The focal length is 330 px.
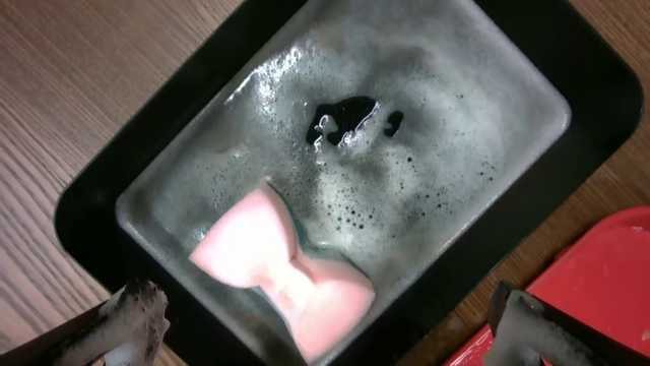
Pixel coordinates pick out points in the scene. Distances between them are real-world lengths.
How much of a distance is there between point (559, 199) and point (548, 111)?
0.217ft

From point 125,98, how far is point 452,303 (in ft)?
0.750

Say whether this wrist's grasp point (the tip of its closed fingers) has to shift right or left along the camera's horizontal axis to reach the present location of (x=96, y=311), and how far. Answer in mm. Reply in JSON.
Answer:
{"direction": "left", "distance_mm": 50}

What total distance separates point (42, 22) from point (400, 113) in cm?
23.0

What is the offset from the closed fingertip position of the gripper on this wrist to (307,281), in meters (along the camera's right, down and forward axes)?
(-0.009, 0.019, 0.083)

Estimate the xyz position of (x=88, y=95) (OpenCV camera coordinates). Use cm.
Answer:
(-14.9, -5.6, 20.6)

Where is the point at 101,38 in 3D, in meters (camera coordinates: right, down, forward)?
(-0.140, -0.091, 0.204)

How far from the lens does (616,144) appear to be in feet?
0.546

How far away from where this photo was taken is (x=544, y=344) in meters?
0.069

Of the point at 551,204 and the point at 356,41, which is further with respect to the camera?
the point at 356,41

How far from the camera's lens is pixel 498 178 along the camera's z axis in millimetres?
206

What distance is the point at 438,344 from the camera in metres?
0.215

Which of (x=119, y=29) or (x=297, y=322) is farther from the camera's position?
(x=119, y=29)

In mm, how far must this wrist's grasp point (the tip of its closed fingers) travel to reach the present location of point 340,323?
97

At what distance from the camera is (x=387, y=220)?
0.680 feet

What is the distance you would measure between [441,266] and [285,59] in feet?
0.524

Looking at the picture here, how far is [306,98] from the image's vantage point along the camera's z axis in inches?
8.04

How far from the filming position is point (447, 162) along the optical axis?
206 millimetres

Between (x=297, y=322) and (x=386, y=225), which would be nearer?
(x=297, y=322)

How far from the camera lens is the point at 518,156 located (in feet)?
0.675

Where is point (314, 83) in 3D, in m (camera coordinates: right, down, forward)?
(-0.007, -0.062, 0.204)

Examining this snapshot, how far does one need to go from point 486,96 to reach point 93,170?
22.9cm

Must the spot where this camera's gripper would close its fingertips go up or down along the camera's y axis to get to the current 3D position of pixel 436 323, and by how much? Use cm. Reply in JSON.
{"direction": "down", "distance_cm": 4.0}

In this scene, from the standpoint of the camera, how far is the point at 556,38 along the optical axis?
180 mm

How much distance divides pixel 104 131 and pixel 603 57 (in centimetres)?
28.9
